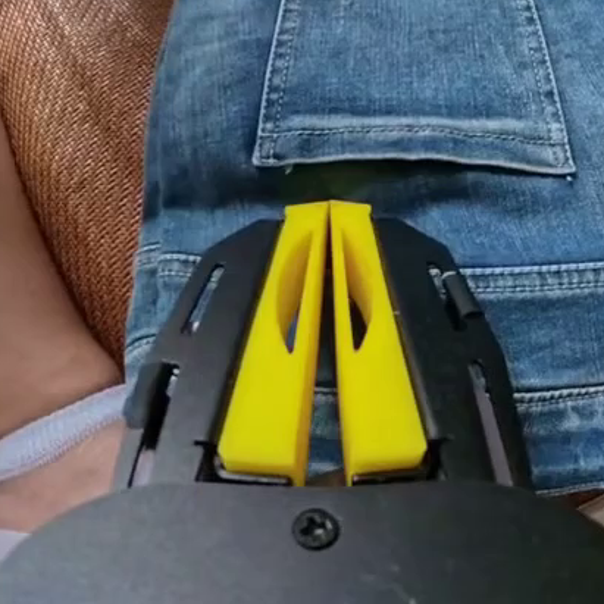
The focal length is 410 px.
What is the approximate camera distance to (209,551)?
50 mm

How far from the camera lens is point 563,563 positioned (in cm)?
4.4

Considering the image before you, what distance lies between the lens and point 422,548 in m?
0.05

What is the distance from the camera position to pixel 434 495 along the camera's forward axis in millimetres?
53

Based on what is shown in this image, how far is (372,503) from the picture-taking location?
54 millimetres

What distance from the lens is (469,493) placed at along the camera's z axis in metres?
0.05

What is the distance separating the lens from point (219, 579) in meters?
0.05

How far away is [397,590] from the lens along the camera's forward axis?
1.80 inches

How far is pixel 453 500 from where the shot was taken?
52 mm
